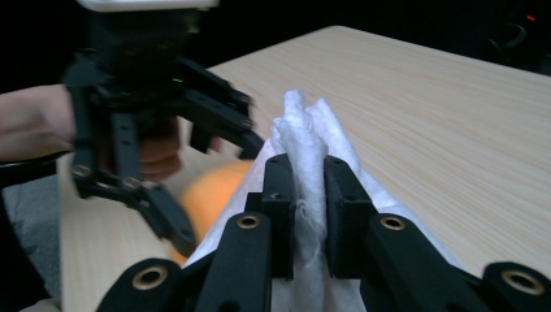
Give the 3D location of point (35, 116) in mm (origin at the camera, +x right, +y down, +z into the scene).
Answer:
(-190, -32, 223)

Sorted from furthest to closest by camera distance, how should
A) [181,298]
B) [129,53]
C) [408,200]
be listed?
1. [408,200]
2. [129,53]
3. [181,298]

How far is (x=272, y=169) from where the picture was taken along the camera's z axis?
0.092 metres

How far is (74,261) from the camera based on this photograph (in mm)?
245

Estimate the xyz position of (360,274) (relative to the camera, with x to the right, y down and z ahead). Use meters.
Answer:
(0.023, 0.031, 0.075)

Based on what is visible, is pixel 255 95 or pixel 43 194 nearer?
pixel 255 95

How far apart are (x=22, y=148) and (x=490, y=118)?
475 millimetres

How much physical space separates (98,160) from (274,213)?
0.113 metres

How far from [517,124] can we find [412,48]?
0.822ft

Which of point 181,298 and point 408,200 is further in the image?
point 408,200

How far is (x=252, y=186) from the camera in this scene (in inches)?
4.30

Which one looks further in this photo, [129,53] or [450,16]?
[450,16]

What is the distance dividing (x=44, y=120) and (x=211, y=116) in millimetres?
148

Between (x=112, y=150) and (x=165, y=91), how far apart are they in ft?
0.149

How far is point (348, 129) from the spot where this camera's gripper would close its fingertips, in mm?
248

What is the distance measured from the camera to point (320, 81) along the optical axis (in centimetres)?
45.1

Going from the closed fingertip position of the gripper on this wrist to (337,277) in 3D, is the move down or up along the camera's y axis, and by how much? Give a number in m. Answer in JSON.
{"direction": "down", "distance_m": 0.026}

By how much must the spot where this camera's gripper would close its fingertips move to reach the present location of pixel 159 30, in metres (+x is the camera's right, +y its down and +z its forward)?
(-0.071, -0.076, 0.038)

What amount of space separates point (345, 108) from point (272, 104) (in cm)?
10.4

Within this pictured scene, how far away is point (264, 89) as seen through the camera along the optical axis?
17.80 inches

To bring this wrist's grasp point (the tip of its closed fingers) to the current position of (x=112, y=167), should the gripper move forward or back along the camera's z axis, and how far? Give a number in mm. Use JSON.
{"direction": "forward", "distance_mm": 41}

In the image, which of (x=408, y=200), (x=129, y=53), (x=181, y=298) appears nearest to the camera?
(x=181, y=298)

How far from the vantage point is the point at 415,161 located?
0.288 m

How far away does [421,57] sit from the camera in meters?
0.475

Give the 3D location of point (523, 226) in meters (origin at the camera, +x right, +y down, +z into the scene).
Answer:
(0.195, 0.055, 0.219)

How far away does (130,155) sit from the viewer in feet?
0.468

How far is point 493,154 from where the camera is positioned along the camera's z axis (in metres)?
0.283
